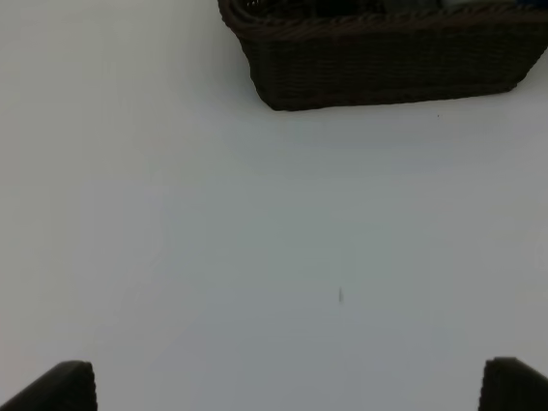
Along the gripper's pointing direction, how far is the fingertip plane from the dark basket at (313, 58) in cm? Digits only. 38
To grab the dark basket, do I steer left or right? right
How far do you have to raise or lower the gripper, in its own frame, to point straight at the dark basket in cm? up: 2
